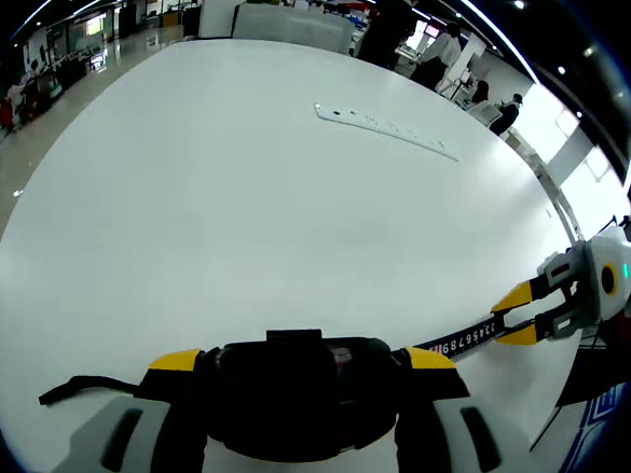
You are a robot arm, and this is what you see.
Comparing the surface at (257, 119) and the surface at (222, 81), the smaller distance from the camera belongs to the surface at (257, 119).
Of the surface at (208, 167) and the surface at (204, 72), the lower depth value goes to the surface at (208, 167).
Looking through the camera, the surface at (234, 160) is about 206 mm away.
Between the surface at (352, 226) and the surface at (124, 317), the more distant from the lens is the surface at (352, 226).
The segment joining the surface at (257, 119) and the surface at (204, 72) has a length of 232 mm.
